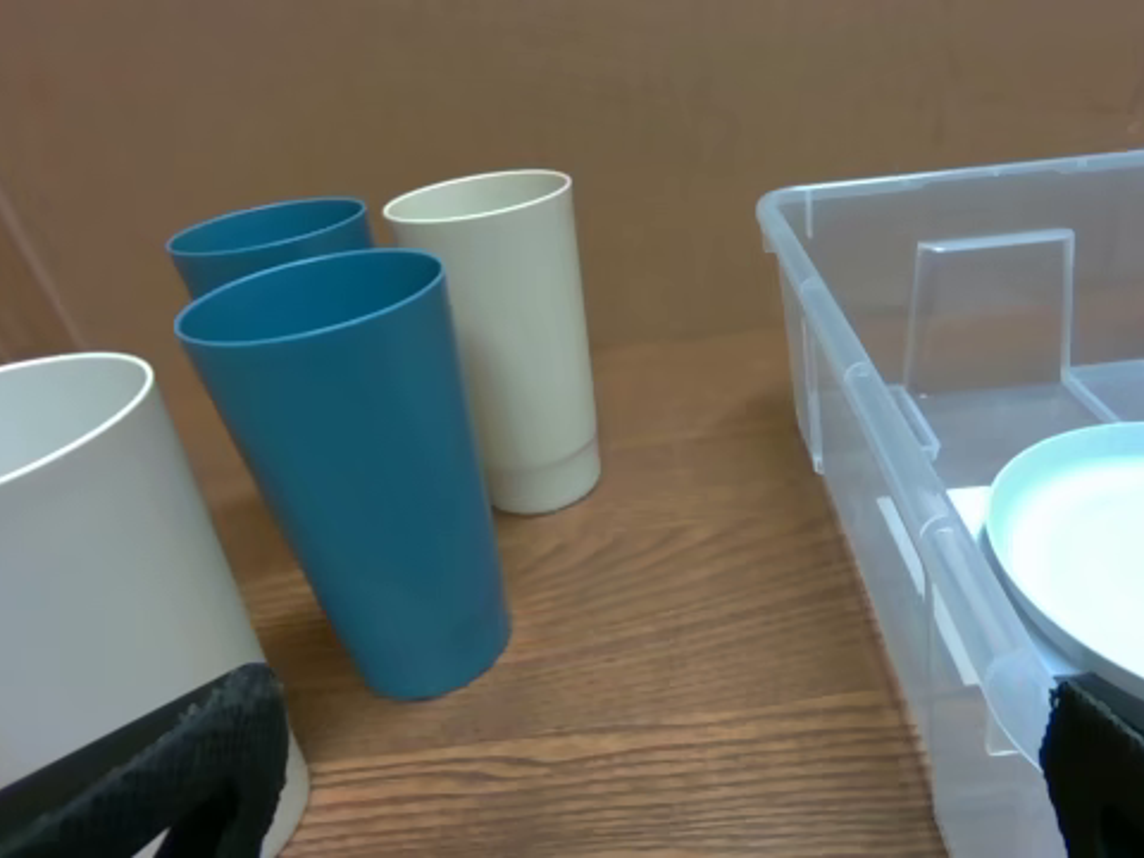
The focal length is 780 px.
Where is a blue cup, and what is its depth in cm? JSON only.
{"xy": [318, 342], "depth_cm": 23.1}
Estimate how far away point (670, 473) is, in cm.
45.1
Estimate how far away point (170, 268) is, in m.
0.575
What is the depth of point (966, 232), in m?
0.430
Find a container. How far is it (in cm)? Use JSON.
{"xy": [1028, 299], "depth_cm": 44.7}
